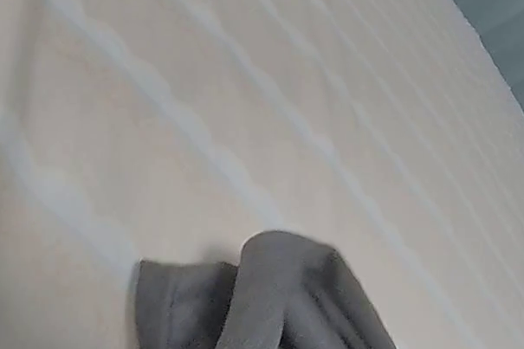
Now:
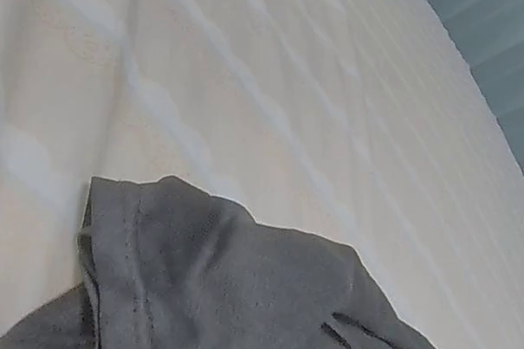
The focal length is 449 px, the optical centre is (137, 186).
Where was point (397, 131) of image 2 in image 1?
[394, 142]
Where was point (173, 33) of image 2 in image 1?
[73, 94]
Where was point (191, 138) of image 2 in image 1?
[91, 240]
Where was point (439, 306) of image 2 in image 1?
out of view
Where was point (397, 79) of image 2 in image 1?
[395, 74]
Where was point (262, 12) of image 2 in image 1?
[211, 31]
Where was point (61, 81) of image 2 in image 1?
out of view
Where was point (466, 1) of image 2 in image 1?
out of view
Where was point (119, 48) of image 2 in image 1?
out of view
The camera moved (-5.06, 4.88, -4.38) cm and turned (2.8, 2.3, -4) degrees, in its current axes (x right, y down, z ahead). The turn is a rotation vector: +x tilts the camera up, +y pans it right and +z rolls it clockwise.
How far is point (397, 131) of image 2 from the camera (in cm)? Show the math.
In image 1: (394, 142)
Lens distortion: too large to triangulate
Estimated depth ≈ 39.8 cm
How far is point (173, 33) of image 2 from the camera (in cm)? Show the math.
In image 1: (73, 94)
Lens distortion: small
With the camera's turn undone = (73, 94) rotated by (-2.8, -2.3, 4) degrees = (61, 111)
Disparity in x = 61 − 173 = -112 px
Pixels from centre = 61 − 137 = -76 px
Depth = (focal length × move right − pixels from centre × move ahead) ÷ disparity = (449 × (-5.06) − (-76) × (-4.38)) ÷ (-112) = (-2271.94 − 332.88) ÷ (-112) = -2604.82 ÷ (-112) = 23.3 cm
